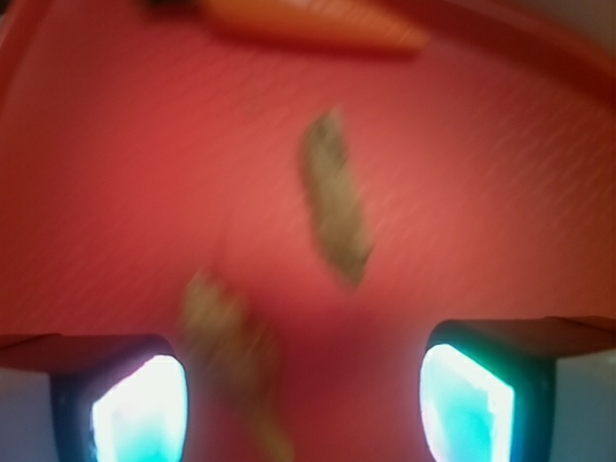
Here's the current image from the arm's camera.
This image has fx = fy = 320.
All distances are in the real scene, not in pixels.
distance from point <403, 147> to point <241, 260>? 8.5cm
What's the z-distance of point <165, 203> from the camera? 13.7cm
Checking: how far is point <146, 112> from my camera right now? 14.0cm
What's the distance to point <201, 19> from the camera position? 14.3cm
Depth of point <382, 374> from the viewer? 13.4cm
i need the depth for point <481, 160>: 14.0cm
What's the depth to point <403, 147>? 14.0cm
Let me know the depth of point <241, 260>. 13.6cm
